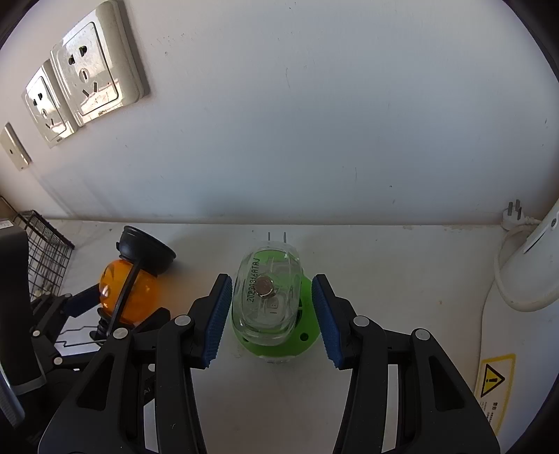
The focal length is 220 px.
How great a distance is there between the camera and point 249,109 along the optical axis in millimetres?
117

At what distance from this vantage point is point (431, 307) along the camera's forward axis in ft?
0.43

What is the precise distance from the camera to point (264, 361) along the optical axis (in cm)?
13.5

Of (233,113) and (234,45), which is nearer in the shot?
(234,45)

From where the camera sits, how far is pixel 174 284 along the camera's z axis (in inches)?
7.05

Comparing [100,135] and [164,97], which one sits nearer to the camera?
[164,97]

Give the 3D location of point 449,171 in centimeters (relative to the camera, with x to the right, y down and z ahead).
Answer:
(14.6, -4.5, 12.5)

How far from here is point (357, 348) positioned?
0.216 feet

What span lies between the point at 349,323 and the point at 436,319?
0.12 metres

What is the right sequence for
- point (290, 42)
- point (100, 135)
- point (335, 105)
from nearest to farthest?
point (290, 42) < point (335, 105) < point (100, 135)

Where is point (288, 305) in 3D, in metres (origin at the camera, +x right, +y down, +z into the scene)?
(0.008, 0.032, 0.085)

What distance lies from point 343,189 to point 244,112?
97 millimetres

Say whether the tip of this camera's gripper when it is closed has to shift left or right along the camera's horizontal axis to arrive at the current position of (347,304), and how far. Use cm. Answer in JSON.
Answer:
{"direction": "right", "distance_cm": 3.4}

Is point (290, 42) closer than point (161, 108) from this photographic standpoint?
Yes

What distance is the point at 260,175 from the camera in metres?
0.16

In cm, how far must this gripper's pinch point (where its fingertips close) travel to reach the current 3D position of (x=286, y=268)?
4.3

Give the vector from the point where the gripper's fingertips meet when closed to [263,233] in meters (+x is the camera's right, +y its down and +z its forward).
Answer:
(-0.007, -0.031, 0.067)

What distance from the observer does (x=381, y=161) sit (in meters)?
0.14

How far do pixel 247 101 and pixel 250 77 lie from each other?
1.6 cm

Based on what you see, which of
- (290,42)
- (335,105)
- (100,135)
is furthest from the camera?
(100,135)

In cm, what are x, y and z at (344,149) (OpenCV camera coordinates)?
(5.1, -5.2, 13.3)

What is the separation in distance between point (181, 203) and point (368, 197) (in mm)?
174

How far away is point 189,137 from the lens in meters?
0.14

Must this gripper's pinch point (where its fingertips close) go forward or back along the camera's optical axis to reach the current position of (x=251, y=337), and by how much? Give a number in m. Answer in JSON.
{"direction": "back", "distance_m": 0.041}

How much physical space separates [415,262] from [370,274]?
1.80 inches

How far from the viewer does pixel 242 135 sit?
0.13 metres

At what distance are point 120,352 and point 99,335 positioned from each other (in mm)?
113
